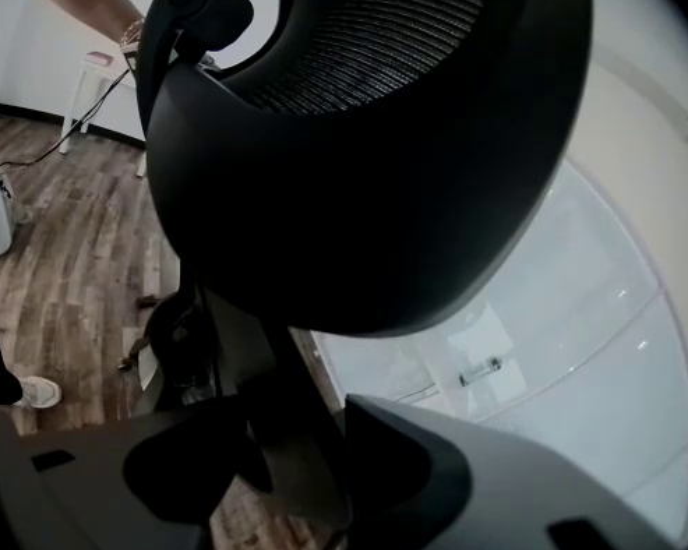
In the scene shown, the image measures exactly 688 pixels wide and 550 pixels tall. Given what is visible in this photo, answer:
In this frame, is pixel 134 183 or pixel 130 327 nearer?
pixel 130 327

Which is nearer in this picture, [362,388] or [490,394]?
[490,394]

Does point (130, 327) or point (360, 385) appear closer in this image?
point (130, 327)

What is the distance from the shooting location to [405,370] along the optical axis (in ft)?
3.883

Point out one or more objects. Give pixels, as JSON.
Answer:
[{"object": "mesh backrest", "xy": [397, 31]}]

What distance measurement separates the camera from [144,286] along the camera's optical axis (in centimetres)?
87.9

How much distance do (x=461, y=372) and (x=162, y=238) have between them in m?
2.215

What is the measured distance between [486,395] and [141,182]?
304.0 cm

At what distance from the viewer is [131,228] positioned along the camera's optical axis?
98.4 centimetres

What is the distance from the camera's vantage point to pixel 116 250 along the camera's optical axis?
2.689 ft

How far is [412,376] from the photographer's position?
3.763 ft

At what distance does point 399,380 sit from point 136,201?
227.4cm

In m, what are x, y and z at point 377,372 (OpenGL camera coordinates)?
(0.233, -0.625, -1.300)

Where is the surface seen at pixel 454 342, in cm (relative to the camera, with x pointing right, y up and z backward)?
(71.1, -41.2, -125.9)

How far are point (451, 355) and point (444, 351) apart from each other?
2.01 inches

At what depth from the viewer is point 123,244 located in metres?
0.874

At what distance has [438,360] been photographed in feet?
3.926

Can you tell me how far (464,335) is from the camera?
4.064 ft
